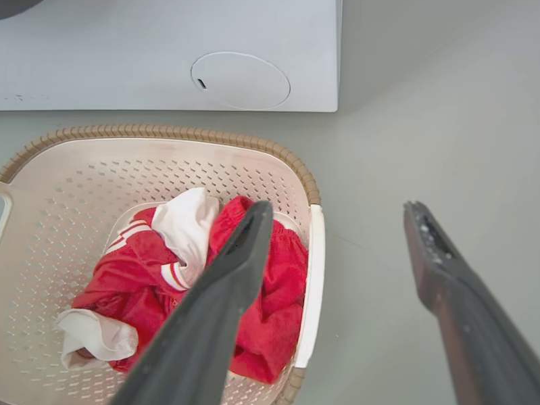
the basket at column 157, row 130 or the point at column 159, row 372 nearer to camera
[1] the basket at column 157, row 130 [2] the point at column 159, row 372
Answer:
2
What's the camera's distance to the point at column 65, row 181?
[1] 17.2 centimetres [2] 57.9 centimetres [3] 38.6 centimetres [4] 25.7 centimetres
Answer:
3
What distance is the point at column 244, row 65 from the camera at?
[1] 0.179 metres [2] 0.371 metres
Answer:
2
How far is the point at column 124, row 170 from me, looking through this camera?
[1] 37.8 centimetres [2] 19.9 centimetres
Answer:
1
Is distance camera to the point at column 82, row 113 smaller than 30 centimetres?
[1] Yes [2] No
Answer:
2
